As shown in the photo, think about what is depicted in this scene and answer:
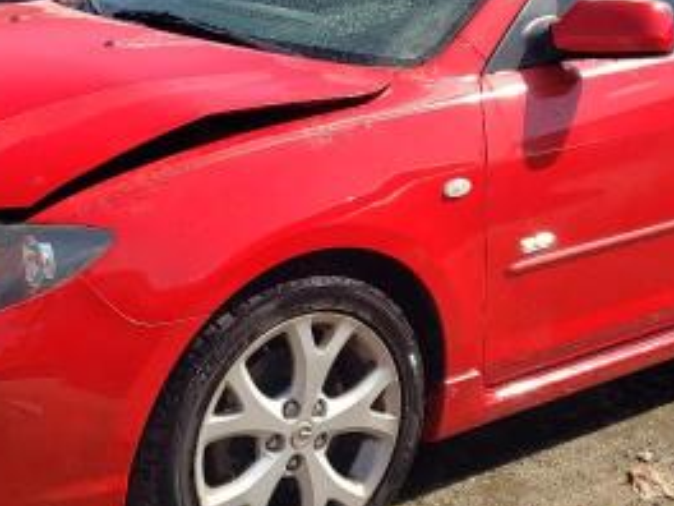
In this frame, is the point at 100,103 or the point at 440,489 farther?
the point at 440,489

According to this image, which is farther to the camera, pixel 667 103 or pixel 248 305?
pixel 667 103

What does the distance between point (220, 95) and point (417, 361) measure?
75cm

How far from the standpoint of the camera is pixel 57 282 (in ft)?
8.13

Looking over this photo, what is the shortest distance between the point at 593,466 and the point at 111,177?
64.7 inches

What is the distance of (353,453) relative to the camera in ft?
10.1

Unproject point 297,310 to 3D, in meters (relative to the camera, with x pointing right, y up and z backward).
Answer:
(-0.08, -0.12, -2.77)

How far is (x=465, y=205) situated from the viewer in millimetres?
3003

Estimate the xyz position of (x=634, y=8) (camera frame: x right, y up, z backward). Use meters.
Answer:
(0.67, 0.55, -3.01)

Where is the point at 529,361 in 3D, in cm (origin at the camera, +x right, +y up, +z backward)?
(47, -27, -330)

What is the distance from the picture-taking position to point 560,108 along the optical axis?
125 inches

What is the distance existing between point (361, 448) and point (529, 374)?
0.52 meters

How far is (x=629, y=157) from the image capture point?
3308mm

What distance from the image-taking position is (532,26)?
3.17m

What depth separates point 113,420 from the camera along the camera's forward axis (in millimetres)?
2557

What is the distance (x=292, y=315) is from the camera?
2764mm

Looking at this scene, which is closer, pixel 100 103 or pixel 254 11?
pixel 100 103

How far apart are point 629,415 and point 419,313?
3.68ft

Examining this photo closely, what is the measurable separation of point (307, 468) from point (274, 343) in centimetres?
29

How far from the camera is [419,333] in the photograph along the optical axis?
3.09 m

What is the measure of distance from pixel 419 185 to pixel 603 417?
4.26ft
